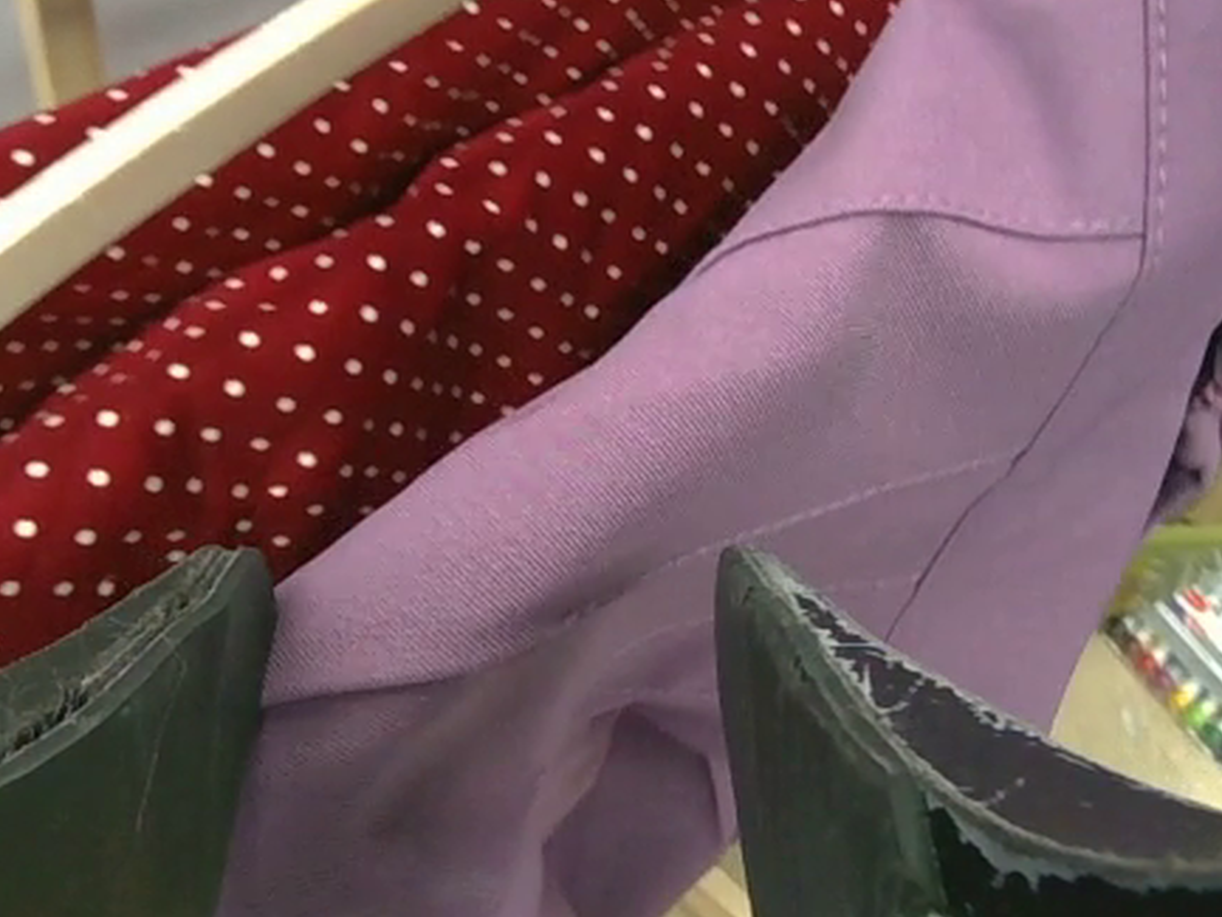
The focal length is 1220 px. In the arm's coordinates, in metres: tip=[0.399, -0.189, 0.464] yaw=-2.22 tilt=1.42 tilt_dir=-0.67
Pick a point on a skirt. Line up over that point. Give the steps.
Skirt: pixel (918, 331)
Spot straight below the gripper: (488, 574)
Gap right in the image ≈ 0.051 m
Gap up in the image ≈ 0.029 m
Image right, in the arm's axes = (cos(yaw), sin(yaw)) = (cos(-2.22), sin(-2.22)) = (-0.605, -0.797)
Image up, in the arm's axes = (-sin(yaw), cos(yaw)) = (0.797, -0.605)
Move = gap right × image right + gap up × image up = 0.051 × (-0.605, -0.797) + 0.029 × (0.797, -0.605) = (-0.008, -0.058) m
New position = tip + move = (0.399, -0.189) + (-0.008, -0.058) = (0.391, -0.247) m
Distance to move = √((-0.008)² + (-0.058)²) = 0.059 m
Already lined up (within 0.02 m)? 0.059 ≥ 0.02, so no
